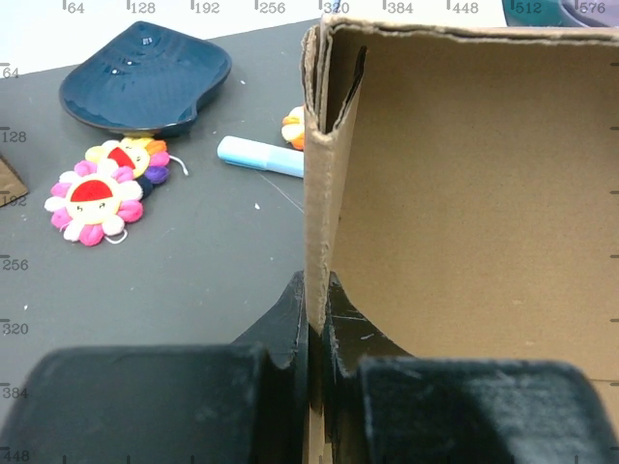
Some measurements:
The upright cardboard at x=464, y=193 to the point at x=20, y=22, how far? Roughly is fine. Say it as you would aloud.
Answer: five hundred twenty-four millimetres
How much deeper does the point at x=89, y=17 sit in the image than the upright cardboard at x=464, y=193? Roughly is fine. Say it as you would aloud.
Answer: two hundred ninety-nine millimetres
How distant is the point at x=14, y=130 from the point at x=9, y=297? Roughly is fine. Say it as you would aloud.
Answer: two hundred two millimetres
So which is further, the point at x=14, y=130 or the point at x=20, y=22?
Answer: the point at x=20, y=22
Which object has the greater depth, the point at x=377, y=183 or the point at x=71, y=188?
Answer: the point at x=71, y=188
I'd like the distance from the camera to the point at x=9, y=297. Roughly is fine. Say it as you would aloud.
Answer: two hundred forty-nine millimetres
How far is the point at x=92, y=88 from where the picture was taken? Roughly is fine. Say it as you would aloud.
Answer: three hundred sixty-six millimetres
